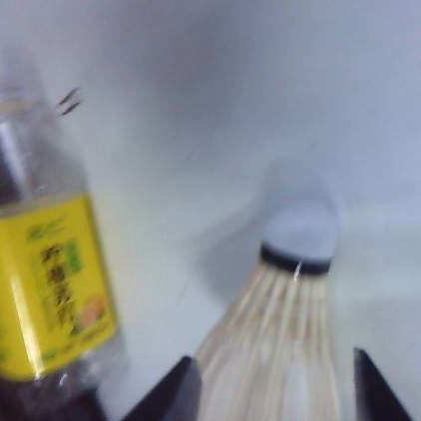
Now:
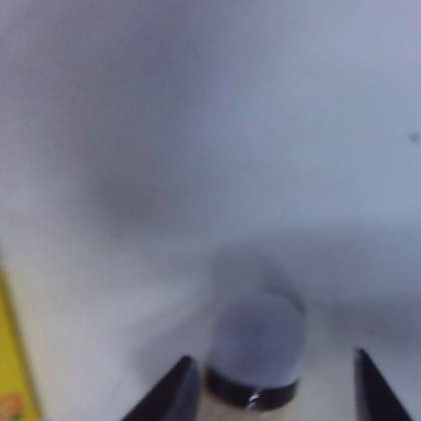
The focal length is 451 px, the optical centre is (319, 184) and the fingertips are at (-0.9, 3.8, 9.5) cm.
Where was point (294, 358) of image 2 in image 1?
[328, 244]
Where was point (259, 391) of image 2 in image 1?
[300, 263]
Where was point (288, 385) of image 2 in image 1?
[323, 262]
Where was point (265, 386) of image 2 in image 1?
[308, 258]
